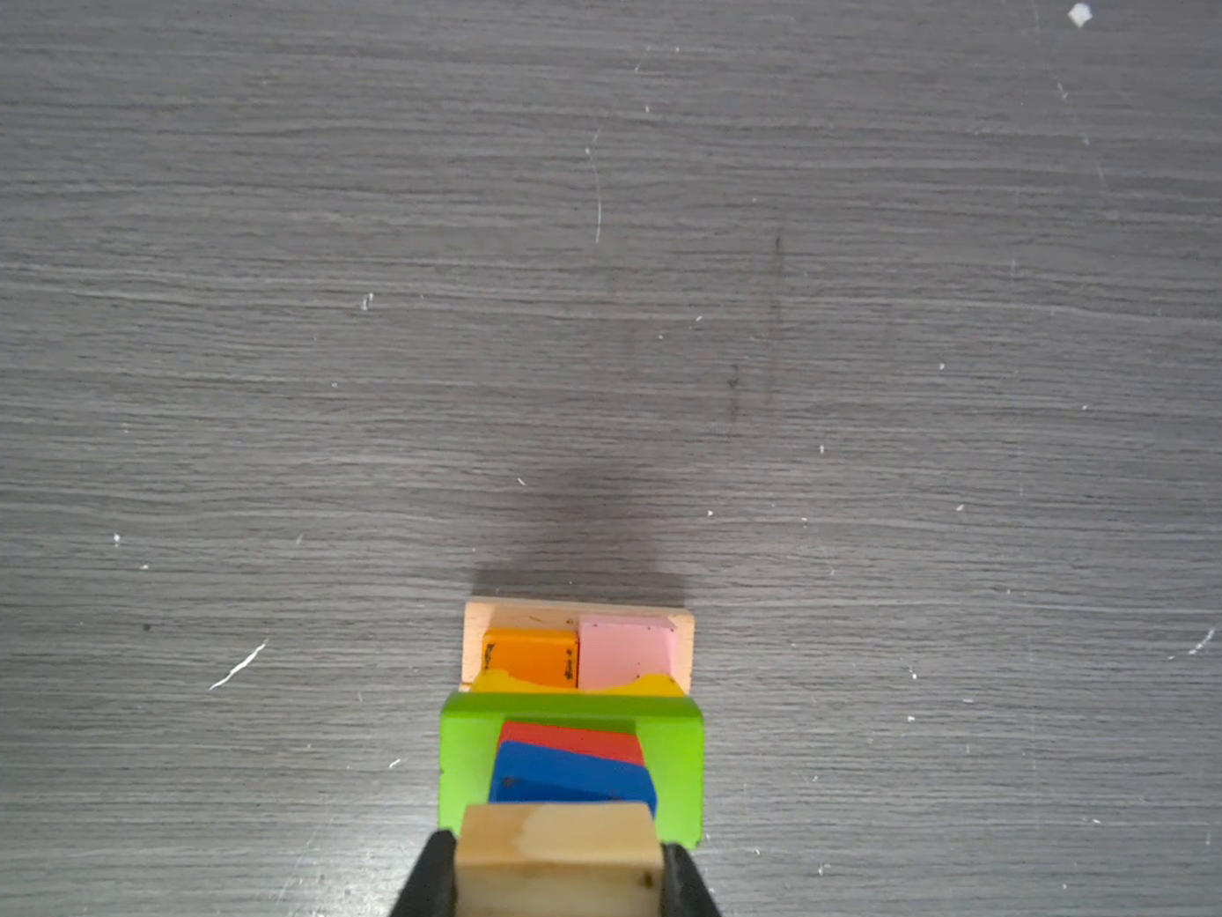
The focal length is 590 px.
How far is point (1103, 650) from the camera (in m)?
0.21
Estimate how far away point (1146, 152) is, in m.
0.21
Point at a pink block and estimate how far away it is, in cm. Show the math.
Pixel: (627, 647)
Opposite edges: (579, 651), (675, 651)
Size in pixels = 675 - 579 = 96 px
Actual size ≈ 2.9 cm
Depth = focal length * actual size / size in pixels = 590 * 2.9 / 96 = 17.8 cm
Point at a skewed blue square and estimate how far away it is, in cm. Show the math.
Pixel: (539, 776)
Opposite edges: (494, 771), (651, 782)
Size in pixels = sqrt((651 - 494)^2 + (782 - 771)^2) = 157 px
Actual size ≈ 3.0 cm
Depth = focal length * actual size / size in pixels = 590 * 3.0 / 157 = 11.3 cm
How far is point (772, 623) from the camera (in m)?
0.21
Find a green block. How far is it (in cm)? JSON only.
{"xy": [668, 724], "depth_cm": 13.5}
